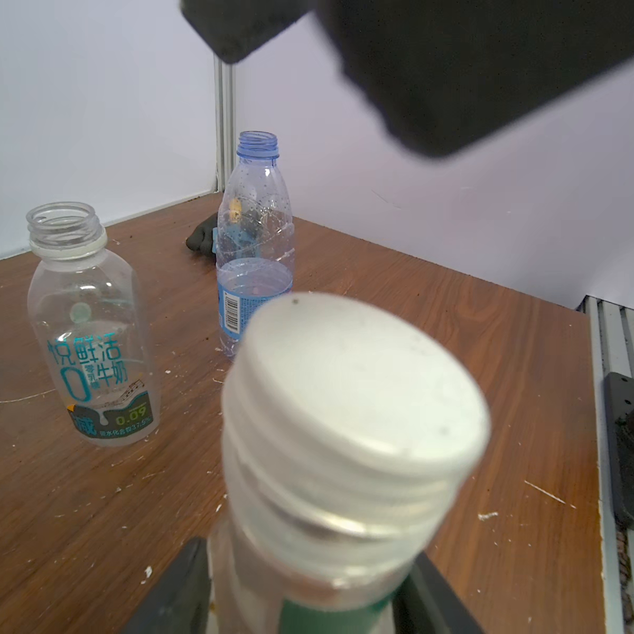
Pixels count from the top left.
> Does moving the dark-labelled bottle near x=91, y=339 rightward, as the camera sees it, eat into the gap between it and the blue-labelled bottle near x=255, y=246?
yes
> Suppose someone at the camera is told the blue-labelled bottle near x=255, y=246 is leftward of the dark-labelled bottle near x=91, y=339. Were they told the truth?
no
